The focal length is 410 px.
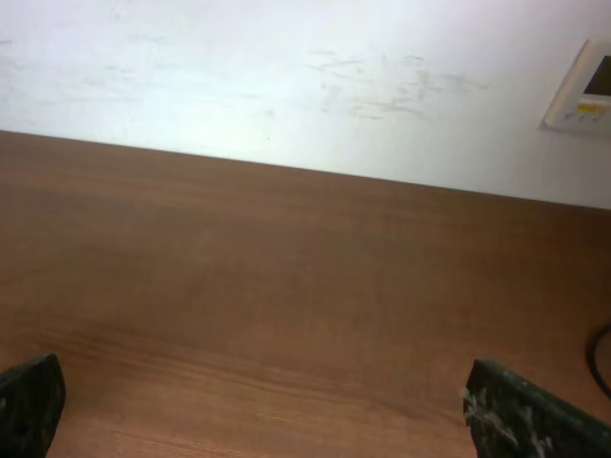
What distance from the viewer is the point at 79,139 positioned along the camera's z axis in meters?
0.746

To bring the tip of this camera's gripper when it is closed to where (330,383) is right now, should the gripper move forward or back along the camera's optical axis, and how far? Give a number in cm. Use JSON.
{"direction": "forward", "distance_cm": 36.0}

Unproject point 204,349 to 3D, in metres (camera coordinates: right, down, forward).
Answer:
(-0.116, 0.138, 0.464)

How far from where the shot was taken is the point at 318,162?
0.740 m

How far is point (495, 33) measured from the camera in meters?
0.582

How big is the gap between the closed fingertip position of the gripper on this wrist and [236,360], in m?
0.387

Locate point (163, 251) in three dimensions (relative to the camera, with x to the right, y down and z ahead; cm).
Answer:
(-20.0, 3.1, 56.6)

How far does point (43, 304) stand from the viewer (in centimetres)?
47.9

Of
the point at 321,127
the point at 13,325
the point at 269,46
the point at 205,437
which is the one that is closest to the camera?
the point at 205,437

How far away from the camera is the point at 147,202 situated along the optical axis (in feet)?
2.091

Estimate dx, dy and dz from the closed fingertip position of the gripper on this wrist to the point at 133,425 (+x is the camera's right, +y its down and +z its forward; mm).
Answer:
(-162, 161, 299)

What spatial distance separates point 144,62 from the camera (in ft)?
2.103

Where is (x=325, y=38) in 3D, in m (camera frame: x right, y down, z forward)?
(0.027, -0.275, 0.600)

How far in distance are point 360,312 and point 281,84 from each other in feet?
1.215

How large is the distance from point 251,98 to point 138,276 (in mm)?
337

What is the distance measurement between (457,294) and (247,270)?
0.283m

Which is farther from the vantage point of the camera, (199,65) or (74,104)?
(74,104)

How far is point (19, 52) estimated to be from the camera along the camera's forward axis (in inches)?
25.26

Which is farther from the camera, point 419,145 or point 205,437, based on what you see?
point 419,145

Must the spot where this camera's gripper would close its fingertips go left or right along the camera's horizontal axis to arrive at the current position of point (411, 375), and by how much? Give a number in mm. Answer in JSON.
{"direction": "right", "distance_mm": 127}

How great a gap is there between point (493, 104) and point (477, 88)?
38 millimetres

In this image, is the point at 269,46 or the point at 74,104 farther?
the point at 74,104

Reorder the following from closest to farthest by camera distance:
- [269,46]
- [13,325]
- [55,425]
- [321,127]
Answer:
[55,425] < [13,325] < [269,46] < [321,127]

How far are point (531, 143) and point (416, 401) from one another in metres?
0.463

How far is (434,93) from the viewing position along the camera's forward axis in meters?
0.643

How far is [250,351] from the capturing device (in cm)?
46.9

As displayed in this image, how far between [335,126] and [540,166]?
0.343 meters
